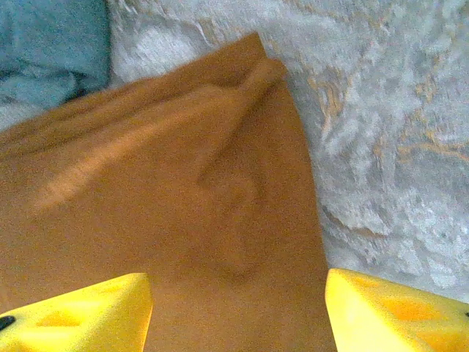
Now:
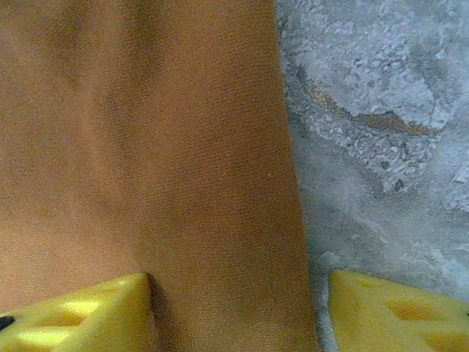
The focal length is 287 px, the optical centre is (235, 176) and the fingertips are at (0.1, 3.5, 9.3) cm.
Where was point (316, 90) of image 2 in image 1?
[332, 216]
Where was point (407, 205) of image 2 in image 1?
[379, 270]
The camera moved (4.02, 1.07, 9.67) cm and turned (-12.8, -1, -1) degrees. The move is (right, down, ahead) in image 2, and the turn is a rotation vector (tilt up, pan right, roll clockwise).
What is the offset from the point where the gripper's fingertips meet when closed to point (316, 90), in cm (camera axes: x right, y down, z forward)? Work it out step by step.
In image 1: (332, 216)
Lens distortion: small
Corrected for the turn = (332, 216) rotated by (12.8, 1, 1) degrees = (337, 153)
Disparity in y = 153 - 90 = 63 px
Pixels from centre = 153 - 176 = -23 px
Depth = (focal length × move down - pixels from centre × move ahead) / disparity = (287 × 1.07 - (-23) × 9.67) / 63 = (307.09 - (-222.41)) / 63 = 529.5 / 63 = 8.4 cm
Right of the camera = (x - centre x) × depth / focal length = (316 - 235) × 8.4 / 287 = 2.4 cm
Down from the camera = (y - centre y) × depth / focal length = (90 - 176) × 8.4 / 287 = -2.5 cm
Offset = (right, down, depth) - fingertips = (2.4, -2.5, 8.4) - (0.1, 3.5, 9.3) = (2.3, -6.0, -0.9) cm
Between the fingers? no
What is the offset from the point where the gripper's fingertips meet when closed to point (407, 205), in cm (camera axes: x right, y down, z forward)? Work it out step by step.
In image 1: (379, 270)
Lens distortion: small
Corrected for the turn = (379, 270) rotated by (12.8, 1, 1) degrees = (377, 206)
Disparity in x = 377 - 407 = -30 px
Pixels from centre = 377 - 235 = 142 px
Depth = (focal length × move right - pixels from centre × move ahead) / disparity = (287 × 4.02 - 142 × 9.67) / (-30) = (1153.74 - 1373.14) / (-30) = -219.4 / (-30) = 7.3 cm
Right of the camera = (x - centre x) × depth / focal length = (407 - 235) × 7.3 / 287 = 4.4 cm
Down from the camera = (y - centre y) × depth / focal length = (205 - 176) × 7.3 / 287 = 0.7 cm
Offset = (right, down, depth) - fingertips = (4.4, 0.7, 7.3) - (0.1, 3.5, 9.3) = (4.3, -2.8, -2.0) cm
Between the fingers? no
